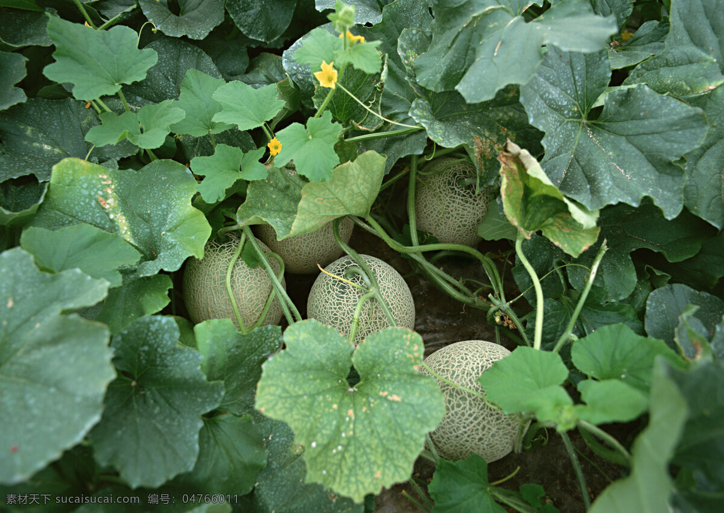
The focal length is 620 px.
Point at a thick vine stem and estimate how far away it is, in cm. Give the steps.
Pixel: (537, 289)
Edge pixels: (520, 232), (540, 346)
Span in pixels = sqrt((540 - 520)^2 + (346 - 232)^2) = 116 px
Actual span ≈ 14.0 cm
Distance from the camera = focal length * actual span / span in pixels = 620 * 14.0 / 116 = 74.8 cm
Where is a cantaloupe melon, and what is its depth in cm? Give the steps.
Pixel: (469, 408)
Edge pixels: (459, 343), (485, 460)
Span in pixels = sqrt((485 - 459)^2 + (460 - 343)^2) = 120 px
Actual span ≈ 14.8 cm
Distance from the camera = focal length * actual span / span in pixels = 620 * 14.8 / 120 = 76.5 cm
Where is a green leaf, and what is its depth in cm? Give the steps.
Pixel: (355, 414)
Edge pixels: (283, 350), (415, 456)
Span in pixels = sqrt((415 - 283)^2 + (456 - 350)^2) = 169 px
Actual span ≈ 18.3 cm
Distance from the camera = focal length * actual span / span in pixels = 620 * 18.3 / 169 = 67.1 cm
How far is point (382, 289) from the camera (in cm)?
84.0
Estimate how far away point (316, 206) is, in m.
0.79
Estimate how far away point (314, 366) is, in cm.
69.0
